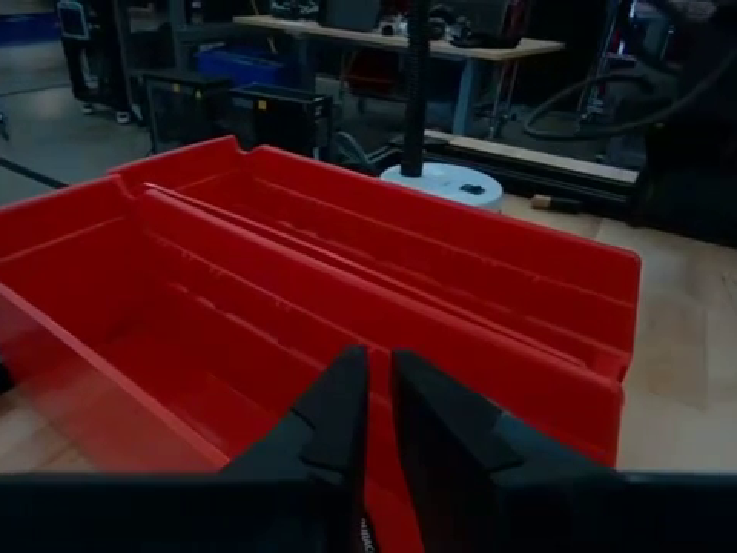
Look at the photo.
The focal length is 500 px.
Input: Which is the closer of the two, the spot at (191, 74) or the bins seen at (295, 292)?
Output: the bins seen at (295, 292)
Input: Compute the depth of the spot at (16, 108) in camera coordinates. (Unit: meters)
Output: around 3.701 meters
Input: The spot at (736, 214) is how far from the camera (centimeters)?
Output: around 36.5 centimeters
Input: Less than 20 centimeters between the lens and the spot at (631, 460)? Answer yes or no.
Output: no
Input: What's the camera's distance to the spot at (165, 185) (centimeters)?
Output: around 32.4 centimeters
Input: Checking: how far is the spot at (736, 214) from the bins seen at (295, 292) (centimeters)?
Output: around 32.9 centimeters
